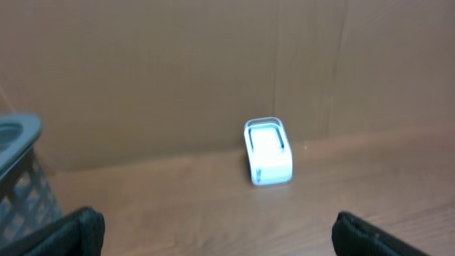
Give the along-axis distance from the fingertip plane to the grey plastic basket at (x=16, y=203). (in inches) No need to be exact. 5 in
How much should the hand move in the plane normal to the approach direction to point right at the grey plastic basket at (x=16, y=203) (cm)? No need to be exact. 20 cm left and 10 cm down
